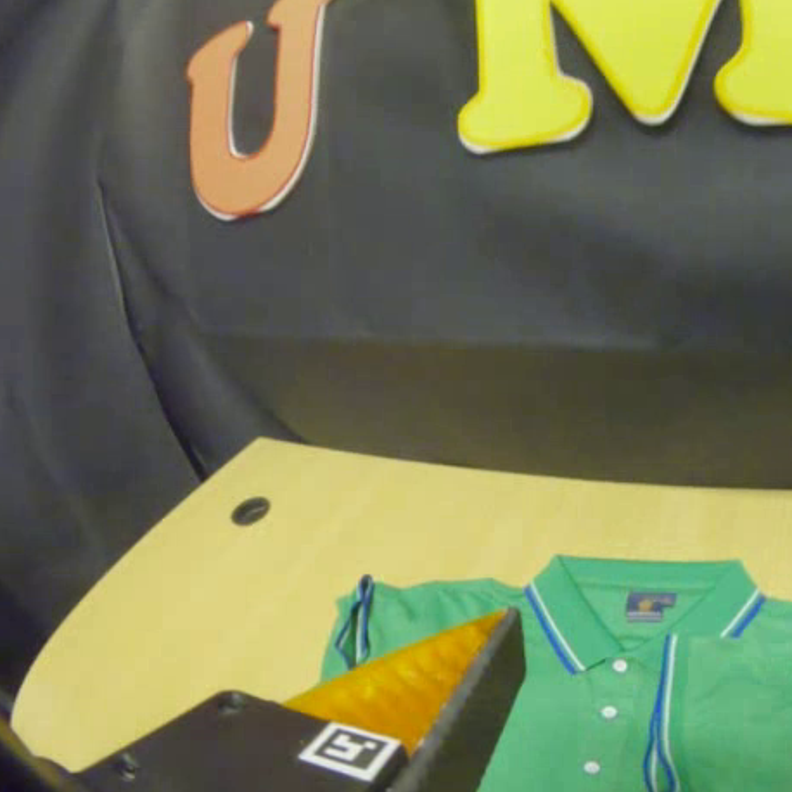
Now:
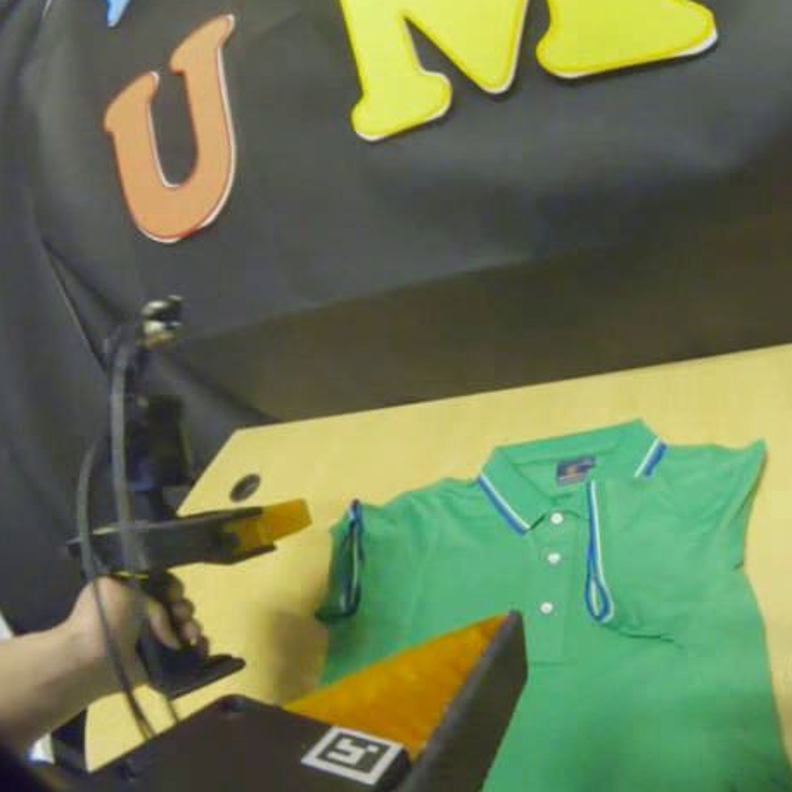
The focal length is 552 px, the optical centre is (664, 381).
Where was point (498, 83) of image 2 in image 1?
[656, 111]
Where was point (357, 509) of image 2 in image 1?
[368, 587]
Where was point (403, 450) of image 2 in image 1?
[442, 525]
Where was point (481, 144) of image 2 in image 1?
[620, 187]
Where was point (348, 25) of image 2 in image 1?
[477, 0]
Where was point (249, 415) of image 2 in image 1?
[275, 427]
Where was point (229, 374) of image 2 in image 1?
[261, 378]
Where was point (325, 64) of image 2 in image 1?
[441, 46]
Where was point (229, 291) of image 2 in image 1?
[278, 292]
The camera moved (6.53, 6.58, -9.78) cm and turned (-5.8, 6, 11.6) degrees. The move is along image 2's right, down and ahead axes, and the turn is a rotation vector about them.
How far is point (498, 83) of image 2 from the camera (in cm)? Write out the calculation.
In image 1: (656, 111)
Lens distortion: too large to triangulate
Depth by eye ≈ 40.1 cm
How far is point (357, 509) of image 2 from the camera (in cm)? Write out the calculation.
In image 1: (368, 587)
Lens distortion: too large to triangulate
Depth by eye ≈ 49.3 cm
